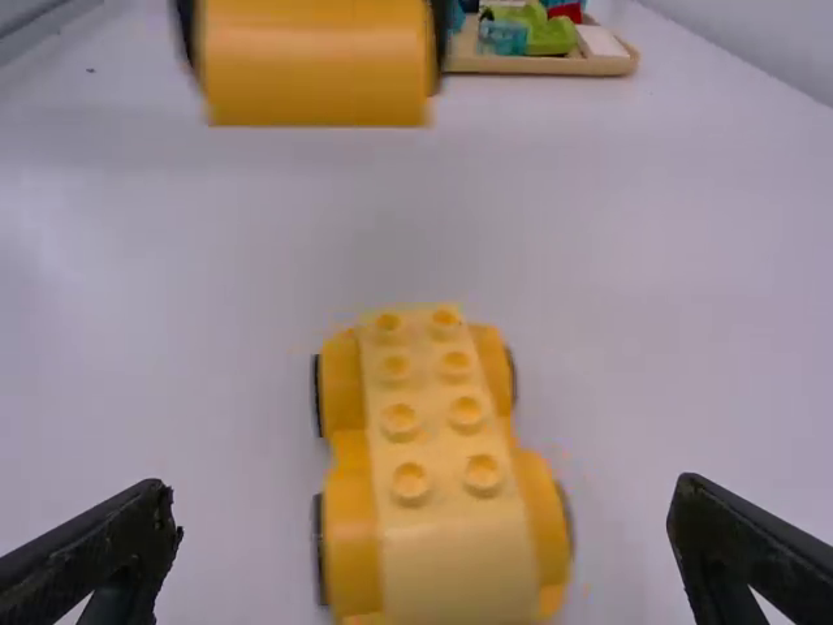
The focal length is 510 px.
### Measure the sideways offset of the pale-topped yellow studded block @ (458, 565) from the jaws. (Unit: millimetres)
Right by 8 mm

